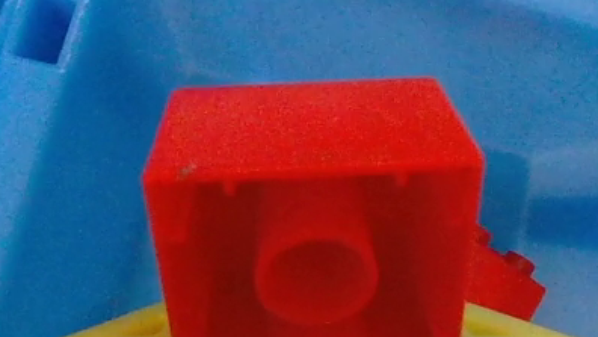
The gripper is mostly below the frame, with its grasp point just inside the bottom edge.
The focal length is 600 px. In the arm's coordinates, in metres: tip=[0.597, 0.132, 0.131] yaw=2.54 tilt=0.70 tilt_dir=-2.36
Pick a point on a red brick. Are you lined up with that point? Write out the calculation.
Red brick: pixel (313, 239)
Going straight down, the gripper lands at: (315, 328)
Offset right in the image ~ -0.006 m
Offset up in the image ~ 0.014 m
Image right, in the arm's axes = (cos(yaw), sin(yaw)) = (cos(2.54), sin(2.54)) = (-0.824, 0.566)
Image up, in the arm's axes = (-sin(yaw), cos(yaw)) = (-0.566, -0.824)
Move = offset right * image right + offset up * image up = -0.006 * (-0.824, 0.566) + 0.014 * (-0.566, -0.824) = (-0.003, -0.015) m
Goal = tip + move = (0.597, 0.132) + (-0.003, -0.015) = (0.594, 0.117) m
Length of the move = sqrt((-0.003)**2 + (-0.015)**2) = 0.015 m
Lined up (within 0.02 m)? 0.015 < 0.02, so yes
